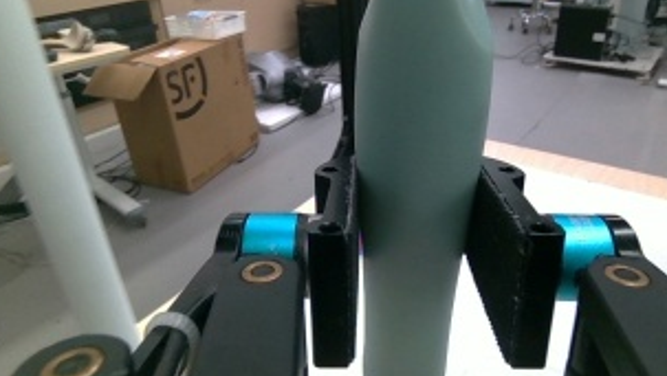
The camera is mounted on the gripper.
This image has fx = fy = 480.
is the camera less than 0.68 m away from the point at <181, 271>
nope

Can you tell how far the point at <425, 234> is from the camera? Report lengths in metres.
about 0.090 m

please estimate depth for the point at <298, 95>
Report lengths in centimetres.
about 265.0 cm

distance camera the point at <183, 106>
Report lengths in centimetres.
about 183.9 cm

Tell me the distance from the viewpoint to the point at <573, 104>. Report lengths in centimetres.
about 252.2 cm

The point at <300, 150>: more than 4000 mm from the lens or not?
nope

